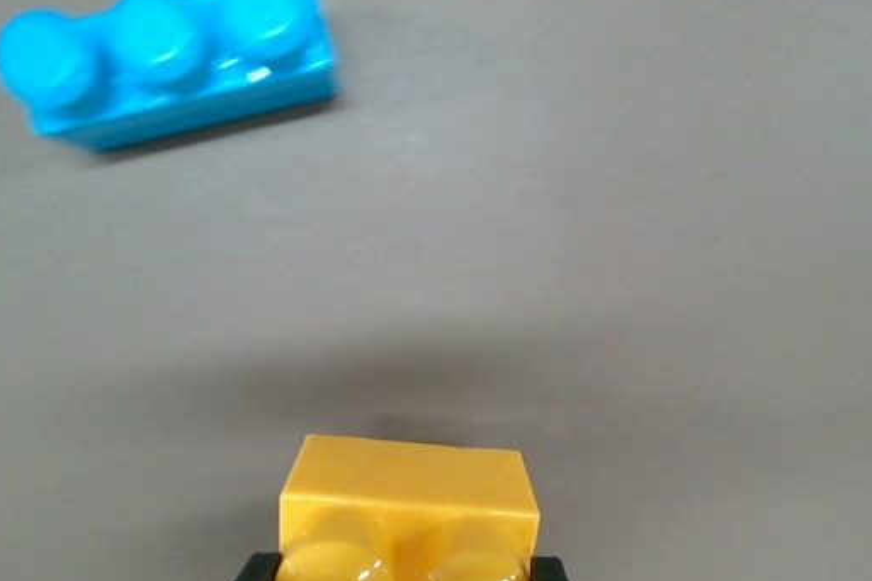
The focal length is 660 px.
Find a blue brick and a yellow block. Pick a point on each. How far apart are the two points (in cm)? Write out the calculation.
Blue brick: pixel (167, 63), depth: about 18.9 cm
Yellow block: pixel (402, 527), depth: about 15.7 cm
Difference in the image plane: about 14.3 cm
Depth difference = 18.9 - 15.7 = 3.2 cm
Total distance = sqrt(difference in the image plane^2 + depth difference^2) = sqrt(14.3^2 + 3.2^2) = 14.7 cm
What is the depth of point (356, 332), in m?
0.260
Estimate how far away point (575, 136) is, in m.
0.259
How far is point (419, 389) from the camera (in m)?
0.267
